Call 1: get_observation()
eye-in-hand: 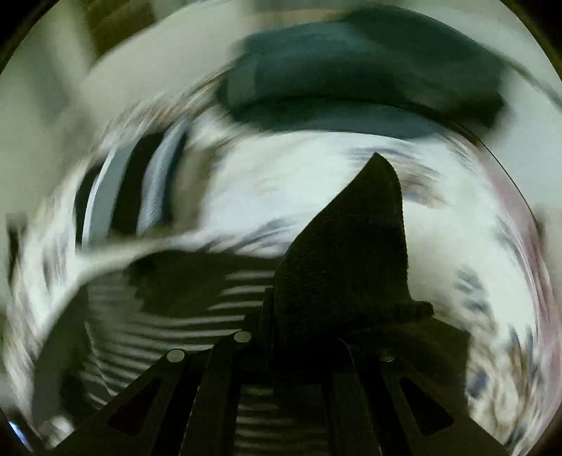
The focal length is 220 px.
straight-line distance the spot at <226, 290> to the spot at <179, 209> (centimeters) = 10.9
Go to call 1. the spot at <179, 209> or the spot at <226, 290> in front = spot at <226, 290>
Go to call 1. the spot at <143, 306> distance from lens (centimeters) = 15.0
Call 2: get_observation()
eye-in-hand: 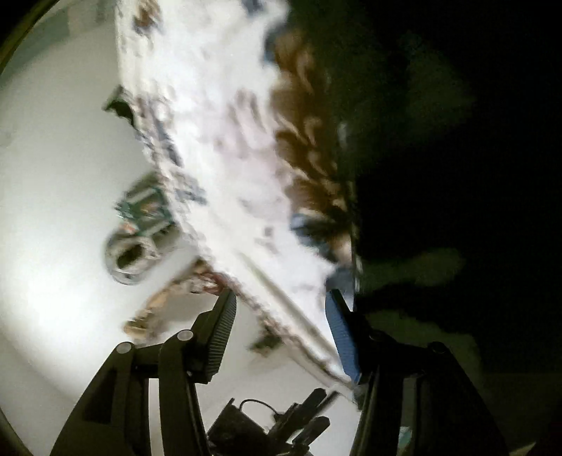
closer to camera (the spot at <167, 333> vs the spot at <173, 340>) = spot at <173, 340>
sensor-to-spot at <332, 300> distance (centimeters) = 11.3
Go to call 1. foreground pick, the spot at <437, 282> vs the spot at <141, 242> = spot at <437, 282>
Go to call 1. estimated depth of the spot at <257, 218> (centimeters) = 19.2
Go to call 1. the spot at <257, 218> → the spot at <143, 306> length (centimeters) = 12.9
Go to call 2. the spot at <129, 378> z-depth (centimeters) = 4.9
